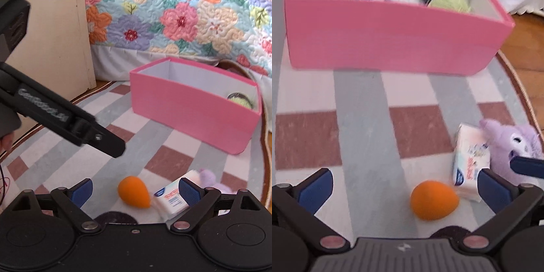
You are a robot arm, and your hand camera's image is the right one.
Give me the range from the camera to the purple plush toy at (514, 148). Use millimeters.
around 270 mm
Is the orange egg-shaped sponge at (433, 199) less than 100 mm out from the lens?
no
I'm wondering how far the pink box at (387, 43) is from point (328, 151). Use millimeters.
around 144 mm
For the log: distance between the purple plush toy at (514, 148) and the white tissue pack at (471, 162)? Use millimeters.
around 57 mm
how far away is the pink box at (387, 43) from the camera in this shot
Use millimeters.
around 277 mm
